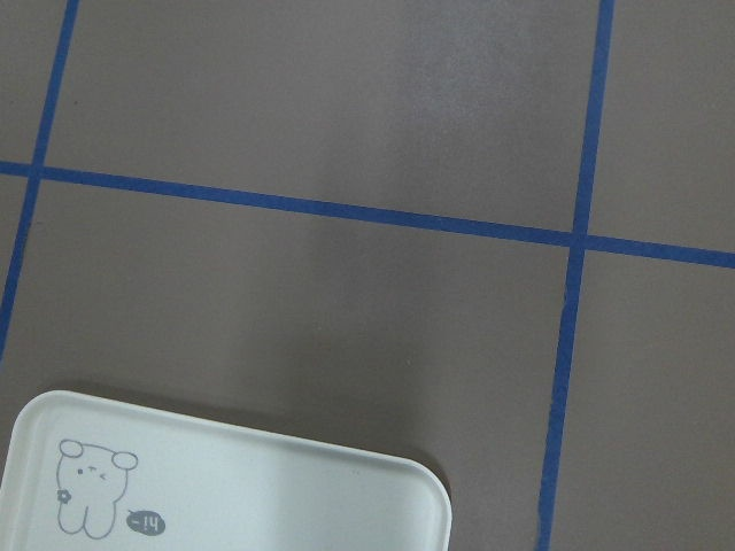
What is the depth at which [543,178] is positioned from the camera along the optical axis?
0.369 meters

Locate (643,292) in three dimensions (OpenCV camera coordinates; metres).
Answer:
(0.185, 0.013, 0.356)

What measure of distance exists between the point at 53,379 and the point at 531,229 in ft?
1.190

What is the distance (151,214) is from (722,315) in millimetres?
405

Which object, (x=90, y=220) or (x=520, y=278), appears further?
(x=90, y=220)

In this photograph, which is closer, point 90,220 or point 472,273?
point 472,273

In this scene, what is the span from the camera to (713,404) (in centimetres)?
34.5

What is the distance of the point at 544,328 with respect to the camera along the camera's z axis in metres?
0.360

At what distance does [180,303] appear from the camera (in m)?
0.386

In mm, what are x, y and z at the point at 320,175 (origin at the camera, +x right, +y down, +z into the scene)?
(-34, -72, 384)

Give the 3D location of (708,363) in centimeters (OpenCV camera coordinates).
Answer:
(22.4, 5.9, 34.8)

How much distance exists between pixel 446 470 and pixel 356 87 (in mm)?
277

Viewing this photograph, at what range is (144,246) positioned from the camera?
1.288 feet

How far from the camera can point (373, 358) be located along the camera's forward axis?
14.55 inches

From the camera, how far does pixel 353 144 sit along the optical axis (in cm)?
38.4

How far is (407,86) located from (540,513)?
1.012 ft

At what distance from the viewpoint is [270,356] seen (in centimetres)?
37.6

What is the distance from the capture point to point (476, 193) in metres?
0.372

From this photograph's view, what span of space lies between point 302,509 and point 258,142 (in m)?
0.262

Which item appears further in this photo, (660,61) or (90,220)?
(90,220)

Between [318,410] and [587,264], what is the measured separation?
0.690ft
